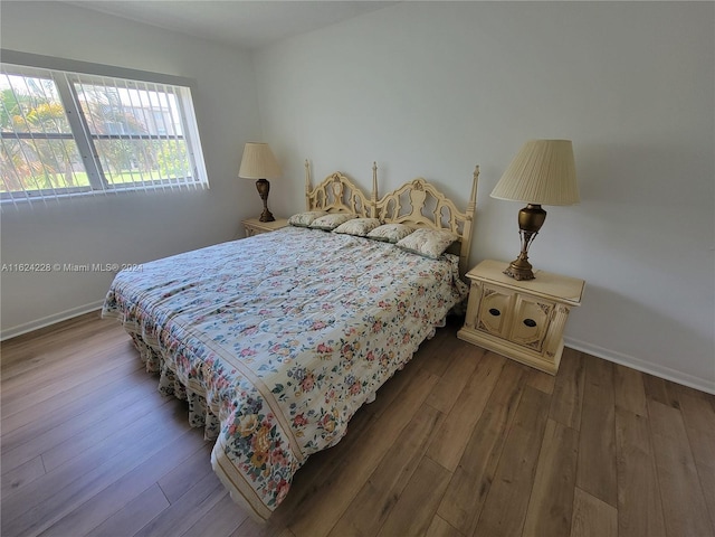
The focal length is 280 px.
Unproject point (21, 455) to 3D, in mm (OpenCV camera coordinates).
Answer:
(-1557, 868, 1306)

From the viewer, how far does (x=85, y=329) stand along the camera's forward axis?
2225 mm

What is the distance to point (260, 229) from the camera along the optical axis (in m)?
3.21

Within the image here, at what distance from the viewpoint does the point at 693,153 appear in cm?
144

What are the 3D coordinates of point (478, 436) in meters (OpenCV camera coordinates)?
(0.60, 0.83, 1.39)

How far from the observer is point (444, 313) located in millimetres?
2064

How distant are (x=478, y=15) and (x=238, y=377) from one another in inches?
98.4

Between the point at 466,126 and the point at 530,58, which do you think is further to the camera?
the point at 466,126

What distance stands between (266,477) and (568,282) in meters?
1.97

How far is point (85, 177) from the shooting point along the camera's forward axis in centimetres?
228

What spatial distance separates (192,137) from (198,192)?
550mm

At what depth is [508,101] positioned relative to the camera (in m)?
1.86

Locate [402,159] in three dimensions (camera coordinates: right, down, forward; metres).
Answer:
(0.39, -0.93, 2.42)

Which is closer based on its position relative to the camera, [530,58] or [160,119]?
[530,58]

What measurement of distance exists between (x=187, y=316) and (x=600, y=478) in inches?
78.1

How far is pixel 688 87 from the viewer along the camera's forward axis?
140 cm

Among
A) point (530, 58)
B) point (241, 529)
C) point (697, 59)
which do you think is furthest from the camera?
point (530, 58)

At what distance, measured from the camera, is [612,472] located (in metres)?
1.23

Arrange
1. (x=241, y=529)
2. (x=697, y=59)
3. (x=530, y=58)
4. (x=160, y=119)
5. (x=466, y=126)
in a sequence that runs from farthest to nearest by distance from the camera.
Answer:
1. (x=160, y=119)
2. (x=466, y=126)
3. (x=530, y=58)
4. (x=697, y=59)
5. (x=241, y=529)

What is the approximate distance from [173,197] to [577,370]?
3.67 metres

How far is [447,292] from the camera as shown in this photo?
2.06m

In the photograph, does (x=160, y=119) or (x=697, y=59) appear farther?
(x=160, y=119)

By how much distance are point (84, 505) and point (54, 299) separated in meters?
1.93
